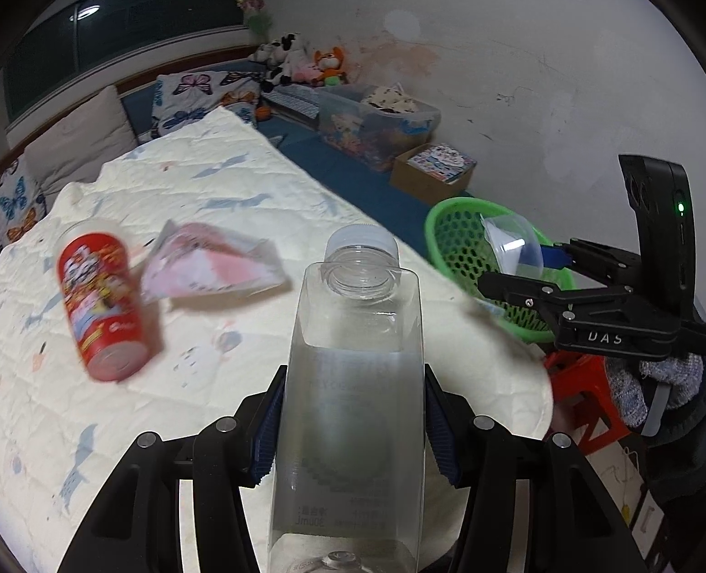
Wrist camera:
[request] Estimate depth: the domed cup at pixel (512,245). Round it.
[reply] 17 cm
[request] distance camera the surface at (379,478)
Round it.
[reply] 7 cm
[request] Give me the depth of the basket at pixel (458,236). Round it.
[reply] 47 cm
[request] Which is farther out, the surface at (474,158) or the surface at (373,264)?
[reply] The surface at (474,158)
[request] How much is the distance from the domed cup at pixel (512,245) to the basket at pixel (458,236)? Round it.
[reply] 32 cm
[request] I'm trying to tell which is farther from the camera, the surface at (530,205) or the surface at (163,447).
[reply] The surface at (530,205)
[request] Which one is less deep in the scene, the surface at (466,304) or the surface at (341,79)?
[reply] The surface at (466,304)
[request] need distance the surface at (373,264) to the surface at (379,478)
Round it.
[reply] 9 cm
